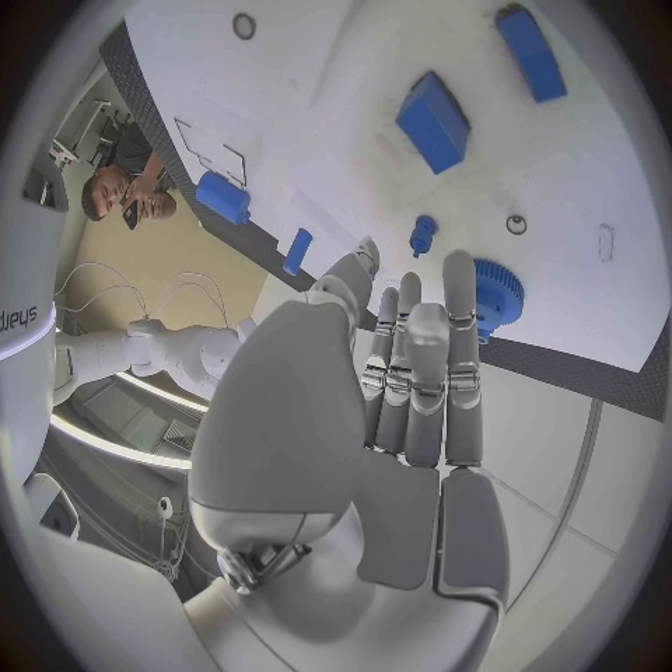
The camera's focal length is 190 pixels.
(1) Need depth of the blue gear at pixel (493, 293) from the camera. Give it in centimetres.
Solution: 9.8 cm.
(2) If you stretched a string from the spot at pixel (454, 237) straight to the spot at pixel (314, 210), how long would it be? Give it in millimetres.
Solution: 113 mm.
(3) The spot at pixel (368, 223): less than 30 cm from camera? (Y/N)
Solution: Y.
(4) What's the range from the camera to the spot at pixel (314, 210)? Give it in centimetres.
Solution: 15.1 cm.
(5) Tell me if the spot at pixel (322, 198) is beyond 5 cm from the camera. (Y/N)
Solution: Y.
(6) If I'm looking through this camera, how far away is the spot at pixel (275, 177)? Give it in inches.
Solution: 5.3 in.
